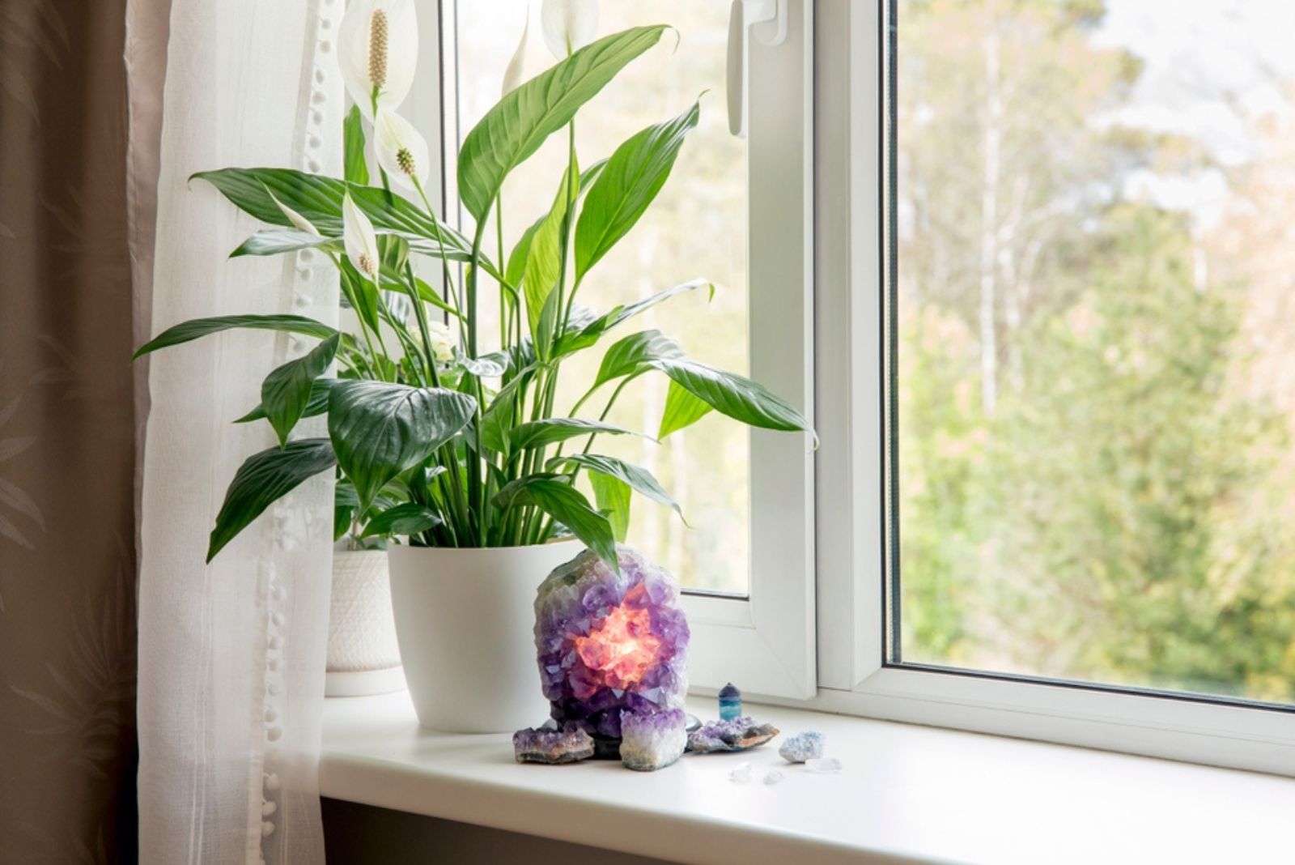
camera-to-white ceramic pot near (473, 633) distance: 1.30 m
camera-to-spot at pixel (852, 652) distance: 1.43 m
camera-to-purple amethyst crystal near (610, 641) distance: 1.26 m
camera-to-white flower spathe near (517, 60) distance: 1.27 m
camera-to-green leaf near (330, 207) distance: 1.27 m
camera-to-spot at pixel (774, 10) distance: 1.43 m
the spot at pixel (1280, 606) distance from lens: 1.32 m
